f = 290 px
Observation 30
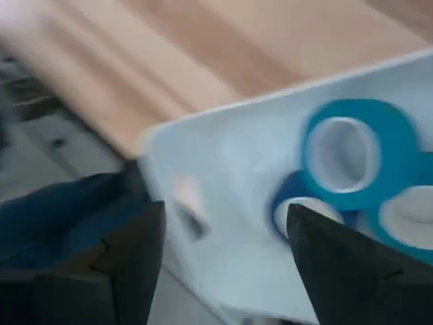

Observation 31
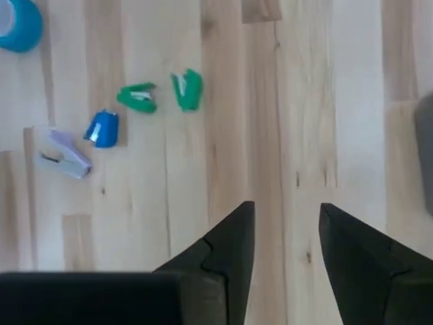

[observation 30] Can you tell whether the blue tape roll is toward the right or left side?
right
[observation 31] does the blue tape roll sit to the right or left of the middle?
left
